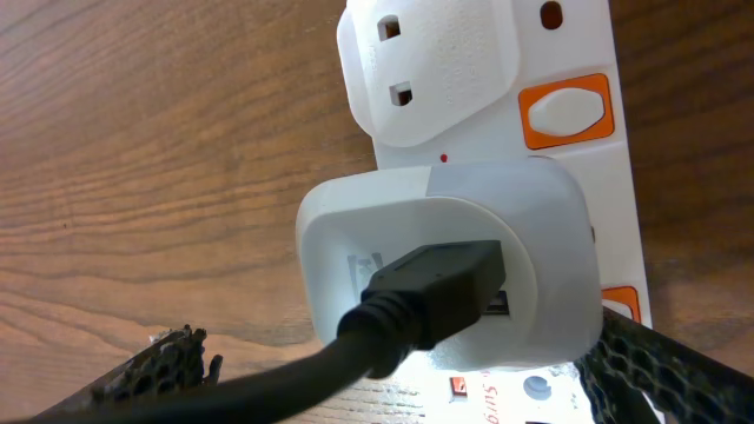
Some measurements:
**Question:** Does the extended centerline of the gripper come within 0.03 m of the orange switch located at x=590, y=84?
**Answer:** no

**Question:** In tool terms, how much left/right and up/down until the tool tip points at the white adapter located at x=375, y=213?
**Answer:** right by 0.001 m, then up by 0.037 m

**Question:** remaining TCP advance to the orange switch located at x=590, y=84?
**Answer:** about 0.025 m

